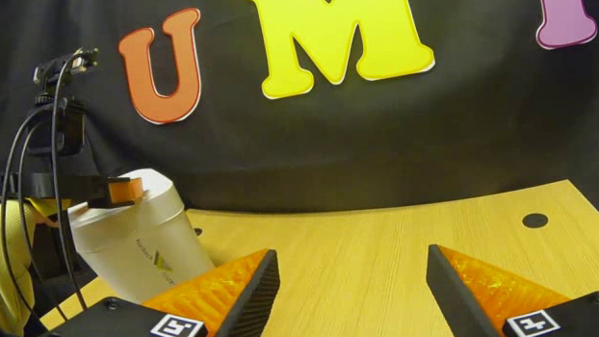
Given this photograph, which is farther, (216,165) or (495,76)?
(216,165)

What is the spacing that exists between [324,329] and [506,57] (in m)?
0.631

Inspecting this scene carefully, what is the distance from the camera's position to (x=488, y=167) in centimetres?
57.9

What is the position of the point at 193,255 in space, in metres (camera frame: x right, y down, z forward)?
(-0.175, 0.165, 0.464)

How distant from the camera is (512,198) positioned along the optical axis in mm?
577

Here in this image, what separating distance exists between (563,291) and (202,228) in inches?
32.79

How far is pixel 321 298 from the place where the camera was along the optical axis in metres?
0.497

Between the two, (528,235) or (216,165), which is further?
(216,165)

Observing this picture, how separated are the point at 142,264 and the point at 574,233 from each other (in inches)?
28.74

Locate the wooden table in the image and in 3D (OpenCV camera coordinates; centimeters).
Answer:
[371, 299], at (10.6, 25.4, 46.2)

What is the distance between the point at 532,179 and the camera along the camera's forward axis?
22.16 inches

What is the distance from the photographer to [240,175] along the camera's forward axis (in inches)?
30.75

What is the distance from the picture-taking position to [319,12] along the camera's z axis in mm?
536

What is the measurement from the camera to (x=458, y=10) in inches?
17.30

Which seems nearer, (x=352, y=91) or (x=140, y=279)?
(x=140, y=279)

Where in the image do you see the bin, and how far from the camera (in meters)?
[140, 251], 0.398 meters

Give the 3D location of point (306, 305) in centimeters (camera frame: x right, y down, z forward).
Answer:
(0.2, 27.1, 48.5)

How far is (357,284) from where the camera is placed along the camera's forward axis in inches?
19.98

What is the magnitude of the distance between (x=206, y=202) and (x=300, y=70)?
20.36 inches
